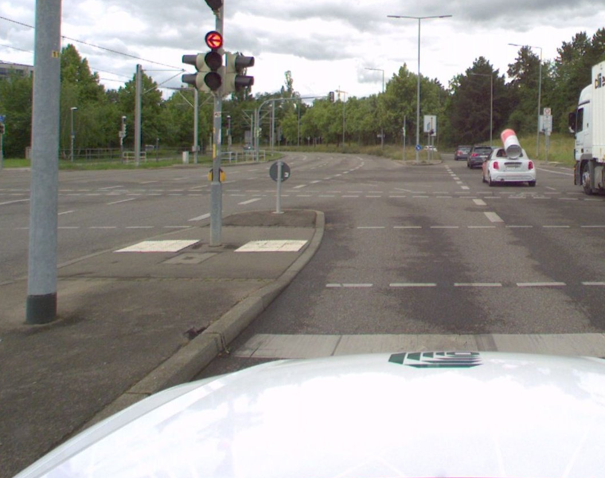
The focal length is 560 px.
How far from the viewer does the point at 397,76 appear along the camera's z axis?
60.0 meters

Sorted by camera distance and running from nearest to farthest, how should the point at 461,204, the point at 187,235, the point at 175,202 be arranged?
the point at 187,235, the point at 461,204, the point at 175,202

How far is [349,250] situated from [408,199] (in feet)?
24.1

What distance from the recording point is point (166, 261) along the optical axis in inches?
307

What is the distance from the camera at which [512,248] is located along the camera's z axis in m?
7.72

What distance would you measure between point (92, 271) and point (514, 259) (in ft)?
16.7

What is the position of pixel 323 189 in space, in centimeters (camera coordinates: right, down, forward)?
(80, -163, 1918)

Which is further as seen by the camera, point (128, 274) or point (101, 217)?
point (101, 217)

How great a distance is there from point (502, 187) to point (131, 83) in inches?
2541

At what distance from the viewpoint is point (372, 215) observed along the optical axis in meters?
11.7

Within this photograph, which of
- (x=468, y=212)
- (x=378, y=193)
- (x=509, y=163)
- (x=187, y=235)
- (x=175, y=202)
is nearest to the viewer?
(x=187, y=235)

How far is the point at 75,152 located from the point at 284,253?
67.2 metres

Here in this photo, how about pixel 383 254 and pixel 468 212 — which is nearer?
pixel 383 254

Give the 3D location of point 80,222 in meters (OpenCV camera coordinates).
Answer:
(-4.27, -0.43, 12.57)

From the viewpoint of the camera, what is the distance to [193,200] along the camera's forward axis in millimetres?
16632

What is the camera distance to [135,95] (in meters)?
73.1

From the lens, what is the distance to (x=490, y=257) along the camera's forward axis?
721 centimetres

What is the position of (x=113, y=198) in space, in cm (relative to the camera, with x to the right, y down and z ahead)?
(-539, -132, 1830)

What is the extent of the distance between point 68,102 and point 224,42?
52.2 metres

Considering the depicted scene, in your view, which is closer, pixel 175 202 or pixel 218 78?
pixel 218 78

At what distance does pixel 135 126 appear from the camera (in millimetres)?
73099

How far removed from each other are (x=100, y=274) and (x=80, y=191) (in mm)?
15254

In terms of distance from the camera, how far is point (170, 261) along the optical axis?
25.6ft
